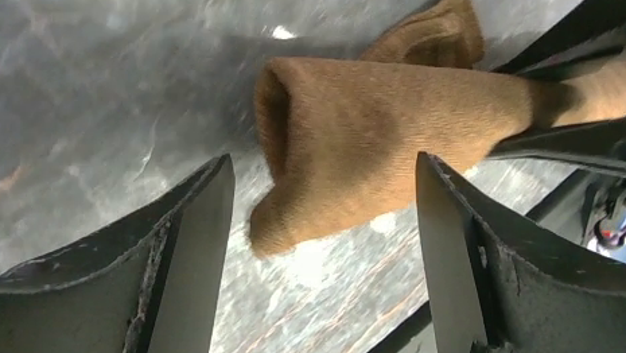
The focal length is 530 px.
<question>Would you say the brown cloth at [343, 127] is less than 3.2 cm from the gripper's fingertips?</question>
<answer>Yes</answer>
